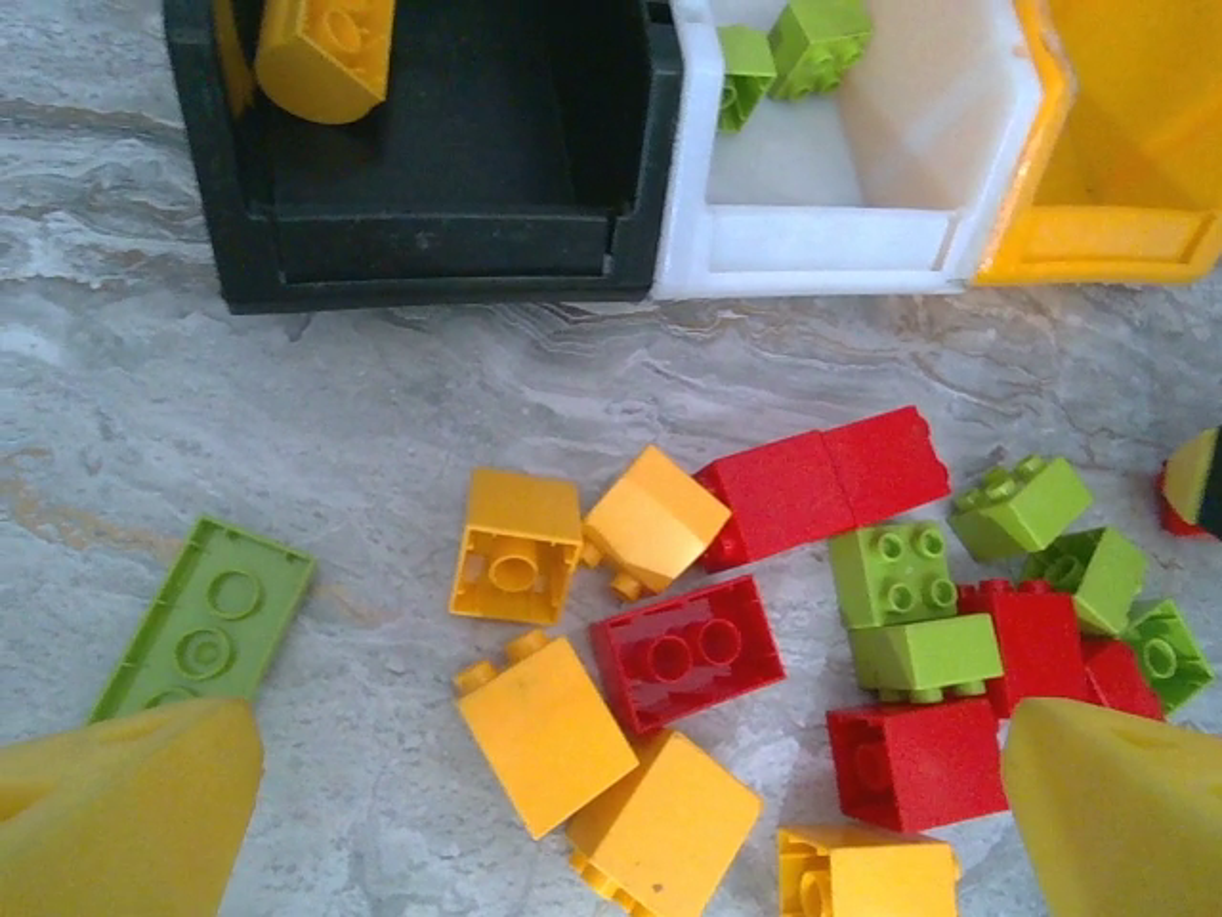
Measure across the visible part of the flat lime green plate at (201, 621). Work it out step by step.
Real span ≈ 3.3 cm
Edge pixels: (147, 609), (264, 674)
Apparent span = √((264 - 147)² + (674 - 609)²) = 134 px
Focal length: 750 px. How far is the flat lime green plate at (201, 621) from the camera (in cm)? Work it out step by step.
Distance = focal length · real span / apparent span = 750 · 3.3 / 134 = 18.5 cm
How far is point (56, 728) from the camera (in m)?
0.185
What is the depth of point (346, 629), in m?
0.209
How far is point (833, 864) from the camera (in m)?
0.199
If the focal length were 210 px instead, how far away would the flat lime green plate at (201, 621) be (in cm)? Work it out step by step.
Distance = focal length · real span / apparent span = 210 · 3.3 / 134 = 5.2 cm
